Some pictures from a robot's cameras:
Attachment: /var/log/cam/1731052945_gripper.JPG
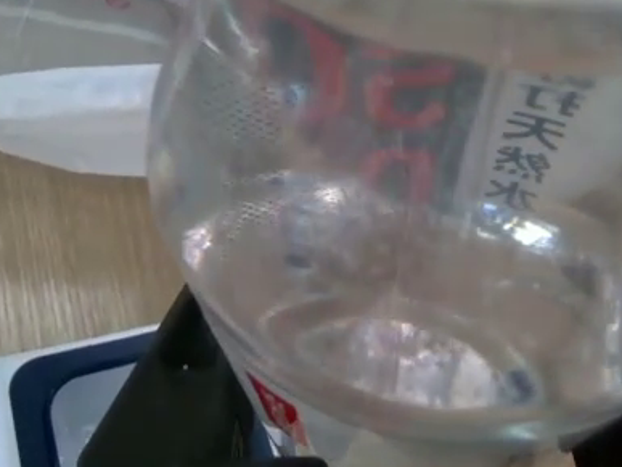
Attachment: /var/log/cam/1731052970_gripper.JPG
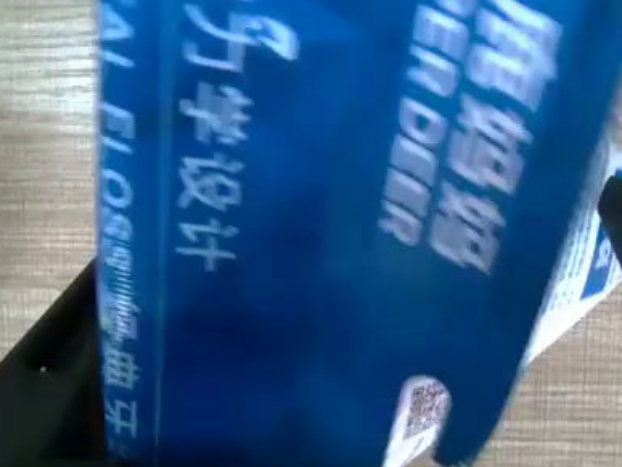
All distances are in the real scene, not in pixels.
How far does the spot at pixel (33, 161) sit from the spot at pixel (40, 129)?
0.013 m
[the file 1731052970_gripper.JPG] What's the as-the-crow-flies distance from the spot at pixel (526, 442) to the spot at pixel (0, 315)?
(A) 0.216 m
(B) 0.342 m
A
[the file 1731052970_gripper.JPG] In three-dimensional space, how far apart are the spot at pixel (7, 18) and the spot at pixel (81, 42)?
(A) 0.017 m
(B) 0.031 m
B
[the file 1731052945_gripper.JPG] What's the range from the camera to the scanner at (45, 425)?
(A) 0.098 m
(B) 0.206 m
B
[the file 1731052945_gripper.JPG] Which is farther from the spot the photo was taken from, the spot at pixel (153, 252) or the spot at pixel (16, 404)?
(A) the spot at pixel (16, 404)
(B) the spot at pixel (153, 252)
B
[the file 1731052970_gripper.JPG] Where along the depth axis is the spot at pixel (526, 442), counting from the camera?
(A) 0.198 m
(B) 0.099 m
A
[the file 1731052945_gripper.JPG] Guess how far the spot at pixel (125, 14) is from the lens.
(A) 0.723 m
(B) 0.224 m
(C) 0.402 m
C
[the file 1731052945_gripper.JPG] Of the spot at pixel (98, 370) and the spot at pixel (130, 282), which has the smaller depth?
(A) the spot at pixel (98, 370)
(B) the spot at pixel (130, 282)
A
